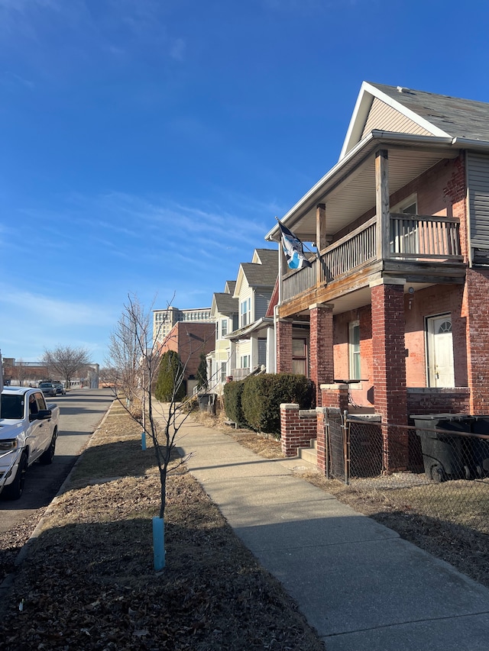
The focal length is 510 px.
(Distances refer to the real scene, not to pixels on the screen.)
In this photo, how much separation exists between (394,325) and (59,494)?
632cm

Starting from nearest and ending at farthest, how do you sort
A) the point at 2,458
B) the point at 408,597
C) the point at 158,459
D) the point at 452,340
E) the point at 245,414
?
the point at 408,597 < the point at 158,459 < the point at 2,458 < the point at 452,340 < the point at 245,414

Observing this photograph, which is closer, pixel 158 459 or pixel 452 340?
pixel 158 459

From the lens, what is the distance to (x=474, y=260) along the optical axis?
9.79m

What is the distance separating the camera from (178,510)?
6539 millimetres

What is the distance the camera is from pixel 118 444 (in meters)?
13.6

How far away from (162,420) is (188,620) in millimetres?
16195

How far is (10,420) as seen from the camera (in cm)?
848

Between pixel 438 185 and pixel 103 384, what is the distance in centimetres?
1292

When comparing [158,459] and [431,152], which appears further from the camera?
[431,152]

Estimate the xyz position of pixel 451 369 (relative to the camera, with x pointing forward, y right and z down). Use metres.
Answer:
(10.91, 4.41, 0.95)

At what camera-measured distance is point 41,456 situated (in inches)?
432

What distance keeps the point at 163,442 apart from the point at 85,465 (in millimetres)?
3002

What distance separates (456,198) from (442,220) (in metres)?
0.70

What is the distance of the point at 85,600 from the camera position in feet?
12.9

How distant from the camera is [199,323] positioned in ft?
162

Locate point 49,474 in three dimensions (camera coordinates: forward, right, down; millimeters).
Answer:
(10312, -3943, 3009)

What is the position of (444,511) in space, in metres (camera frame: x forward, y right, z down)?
(6.18, 2.42, 2.26)

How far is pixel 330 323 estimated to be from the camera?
1269 centimetres

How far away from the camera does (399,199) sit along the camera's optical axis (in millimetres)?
12539

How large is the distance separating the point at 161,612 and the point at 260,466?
19.6ft

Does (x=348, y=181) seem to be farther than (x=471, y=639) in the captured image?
Yes

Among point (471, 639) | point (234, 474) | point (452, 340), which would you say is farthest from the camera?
point (452, 340)
